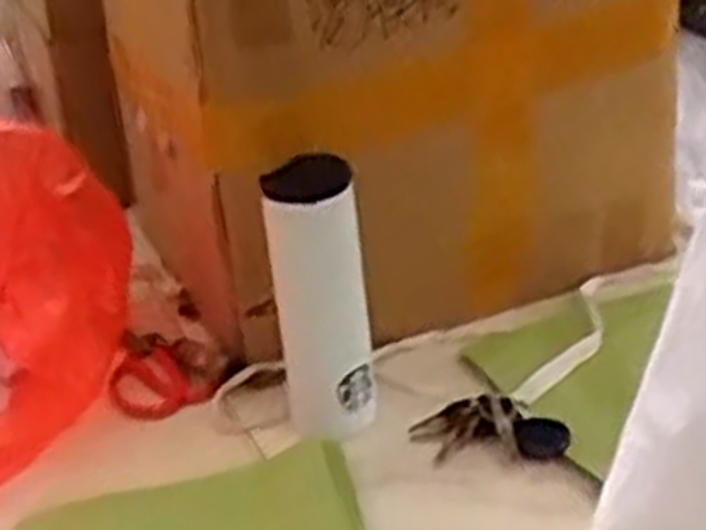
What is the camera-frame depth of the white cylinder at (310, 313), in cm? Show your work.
Opposite edges: (305, 153), (339, 439)
Physical size parallel to the image plane ≈ 22.1 cm
Size in the image = √((339 - 305)² + (439 - 153)²) = 288 px
Focal length ≈ 1200 px
Depth = focal length · physical size / size in the image = 1200 · 22.1 / 288 = 92.1 cm
